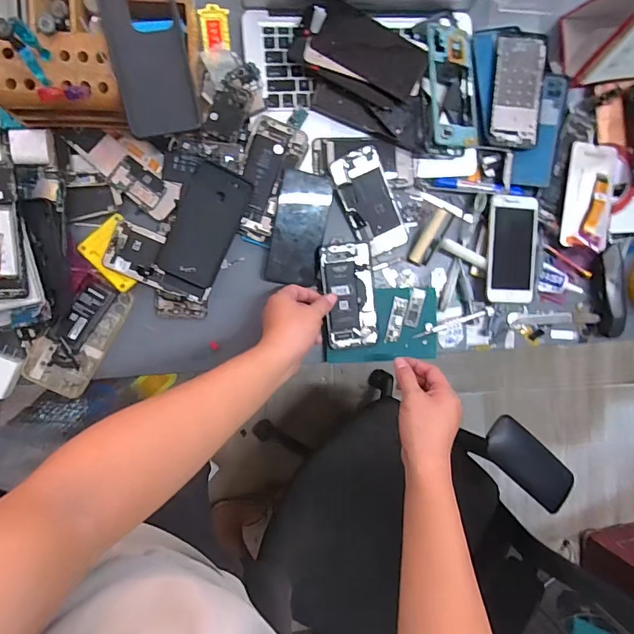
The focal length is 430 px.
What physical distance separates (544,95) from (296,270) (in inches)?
17.44

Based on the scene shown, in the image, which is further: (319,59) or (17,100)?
(319,59)

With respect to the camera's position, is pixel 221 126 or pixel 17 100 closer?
pixel 17 100

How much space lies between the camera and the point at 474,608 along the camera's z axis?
39.7 centimetres

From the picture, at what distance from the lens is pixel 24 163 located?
1.743ft

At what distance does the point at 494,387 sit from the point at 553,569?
559 mm

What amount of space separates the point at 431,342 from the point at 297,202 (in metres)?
0.276

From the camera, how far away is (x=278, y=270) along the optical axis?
593 mm

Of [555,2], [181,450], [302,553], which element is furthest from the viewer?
[302,553]

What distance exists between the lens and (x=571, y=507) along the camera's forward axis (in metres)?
1.505

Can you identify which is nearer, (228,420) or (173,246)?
(228,420)

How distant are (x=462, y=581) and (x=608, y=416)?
1.384 m

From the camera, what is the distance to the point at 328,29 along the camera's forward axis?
56.2 cm

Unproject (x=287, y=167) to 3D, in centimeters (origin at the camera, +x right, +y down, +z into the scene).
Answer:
(-4.0, -20.1, 57.9)

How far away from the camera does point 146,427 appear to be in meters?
0.371

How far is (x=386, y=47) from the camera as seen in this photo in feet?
1.890

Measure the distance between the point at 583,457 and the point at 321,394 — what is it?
954 mm

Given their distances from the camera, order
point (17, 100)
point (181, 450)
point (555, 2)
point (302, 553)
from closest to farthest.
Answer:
point (181, 450) < point (17, 100) < point (555, 2) < point (302, 553)

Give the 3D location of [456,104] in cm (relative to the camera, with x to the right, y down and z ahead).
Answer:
(19.8, -30.1, 61.0)

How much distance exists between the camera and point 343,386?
137.0cm

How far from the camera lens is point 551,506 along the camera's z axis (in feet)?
2.681

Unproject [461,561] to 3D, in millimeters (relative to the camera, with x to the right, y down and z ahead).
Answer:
(141, 239, 421)

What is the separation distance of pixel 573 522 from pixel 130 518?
5.410ft
